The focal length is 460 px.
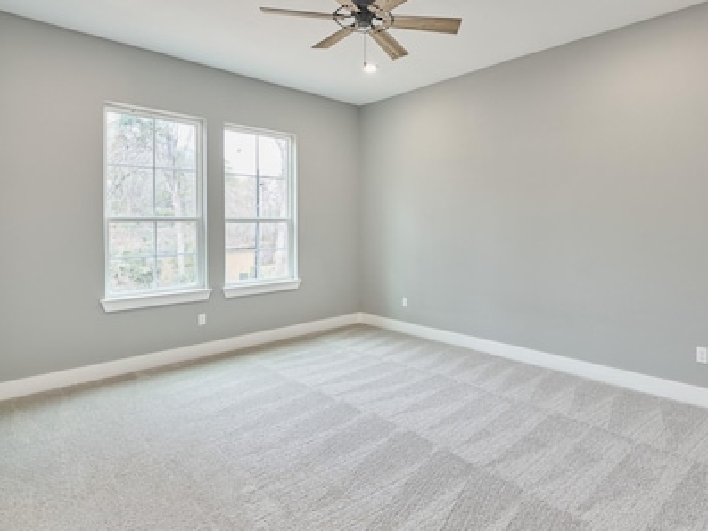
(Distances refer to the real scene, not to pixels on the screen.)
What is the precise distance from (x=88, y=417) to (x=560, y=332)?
3.67 m

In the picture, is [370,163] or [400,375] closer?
[400,375]

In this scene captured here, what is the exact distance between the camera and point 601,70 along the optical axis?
3431 millimetres

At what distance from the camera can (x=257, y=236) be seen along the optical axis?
509cm

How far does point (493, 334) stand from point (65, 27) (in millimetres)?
4570

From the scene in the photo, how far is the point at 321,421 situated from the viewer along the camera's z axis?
3177 millimetres

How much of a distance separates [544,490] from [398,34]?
10.9ft

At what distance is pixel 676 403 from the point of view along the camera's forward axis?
322cm

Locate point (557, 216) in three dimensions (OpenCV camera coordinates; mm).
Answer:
(1816, -443, 3873)

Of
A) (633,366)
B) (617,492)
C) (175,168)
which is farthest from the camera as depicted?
(175,168)

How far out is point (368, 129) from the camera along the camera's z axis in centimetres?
567

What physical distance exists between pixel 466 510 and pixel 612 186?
2.70 meters

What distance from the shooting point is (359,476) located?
8.26 feet

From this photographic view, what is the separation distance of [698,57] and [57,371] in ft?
17.7

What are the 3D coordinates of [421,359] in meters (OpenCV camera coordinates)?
(0.67, 0.87, 4.42)

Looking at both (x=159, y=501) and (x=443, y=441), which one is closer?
(x=159, y=501)

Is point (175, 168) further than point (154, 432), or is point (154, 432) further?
point (175, 168)

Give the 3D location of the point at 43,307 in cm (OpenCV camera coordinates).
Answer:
(-239, 30, 382)

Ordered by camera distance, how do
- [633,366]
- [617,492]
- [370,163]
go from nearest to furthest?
[617,492] < [633,366] < [370,163]

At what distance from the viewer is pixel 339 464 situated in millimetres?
2647

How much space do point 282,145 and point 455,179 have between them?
2012 mm

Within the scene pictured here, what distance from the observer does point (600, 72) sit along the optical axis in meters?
3.44

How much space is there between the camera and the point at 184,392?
3748 millimetres
